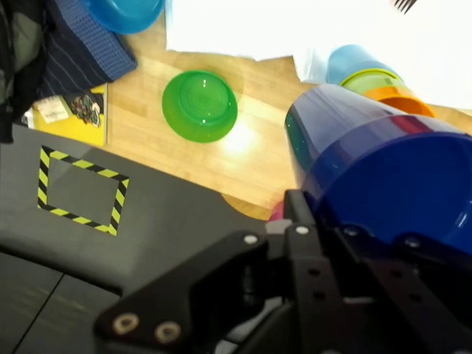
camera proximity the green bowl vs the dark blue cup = dark blue cup
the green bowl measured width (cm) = 11.9
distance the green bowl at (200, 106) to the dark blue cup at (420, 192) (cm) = 46.0
